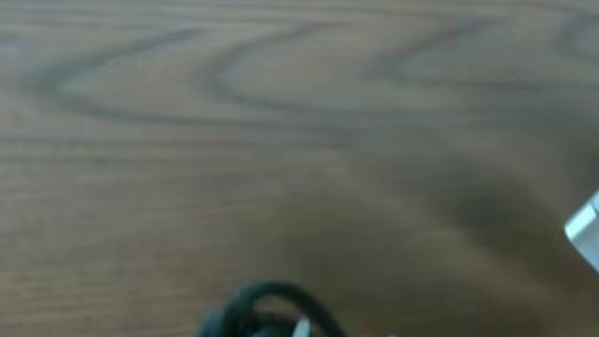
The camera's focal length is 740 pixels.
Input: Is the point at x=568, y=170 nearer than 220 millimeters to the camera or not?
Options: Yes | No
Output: No
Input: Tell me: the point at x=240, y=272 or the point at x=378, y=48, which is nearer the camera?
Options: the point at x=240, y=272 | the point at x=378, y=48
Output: the point at x=240, y=272
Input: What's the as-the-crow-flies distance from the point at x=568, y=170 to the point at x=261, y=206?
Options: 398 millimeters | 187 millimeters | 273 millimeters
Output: 187 millimeters
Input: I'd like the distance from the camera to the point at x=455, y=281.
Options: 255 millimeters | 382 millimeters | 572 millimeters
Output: 382 millimeters
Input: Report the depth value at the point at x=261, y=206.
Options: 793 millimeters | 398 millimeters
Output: 398 millimeters
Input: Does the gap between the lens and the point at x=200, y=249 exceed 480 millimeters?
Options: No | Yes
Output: No
